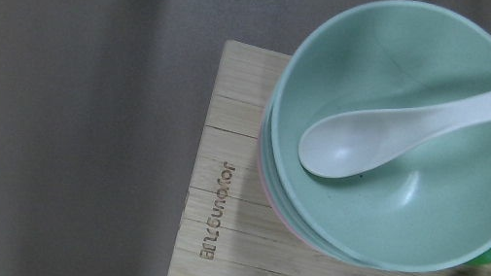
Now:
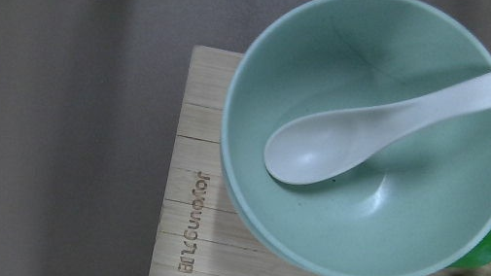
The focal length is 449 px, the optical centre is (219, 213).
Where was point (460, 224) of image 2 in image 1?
[482, 221]
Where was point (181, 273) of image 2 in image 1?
[203, 259]
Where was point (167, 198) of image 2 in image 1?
[193, 186]
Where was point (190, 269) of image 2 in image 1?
[211, 256]
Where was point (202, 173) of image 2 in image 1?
[228, 163]
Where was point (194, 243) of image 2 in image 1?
[217, 231]
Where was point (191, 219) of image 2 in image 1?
[214, 207]
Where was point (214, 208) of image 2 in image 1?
[237, 198]
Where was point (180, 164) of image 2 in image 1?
[207, 154]
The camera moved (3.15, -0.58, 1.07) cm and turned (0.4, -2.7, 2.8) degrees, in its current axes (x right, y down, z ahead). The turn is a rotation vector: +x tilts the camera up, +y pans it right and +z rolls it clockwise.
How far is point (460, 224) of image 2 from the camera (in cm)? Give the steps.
Same point in image 1: (482, 221)
Lens distortion: small
With the camera's turn undone = (482, 221) rotated by (-0.4, 2.7, -2.8) degrees = (511, 211)
Parallax in x = 511 - 460 = 51 px
Pixels from centre = 511 - 219 = 292 px
Depth = (focal length * move right - pixels from centre * move ahead) / parallax = (449 * 3.15 - 292 * 1.07) / 51 = (1414.35 - 312.44) / 51 = 1101.91 / 51 = 21.6 cm
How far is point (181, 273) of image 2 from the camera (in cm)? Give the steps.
Same point in image 1: (203, 259)
Lens distortion: small
With the camera's turn undone = (203, 259) rotated by (-0.4, 2.7, -2.8) degrees = (226, 262)
Parallax in x = 226 - 181 = 45 px
Pixels from centre = 226 - 219 = 7 px
Depth = (focal length * move right - pixels from centre * move ahead) / parallax = (449 * 3.15 - 7 * 1.07) / 45 = (1414.35 - 7.49) / 45 = 1406.86 / 45 = 31.3 cm
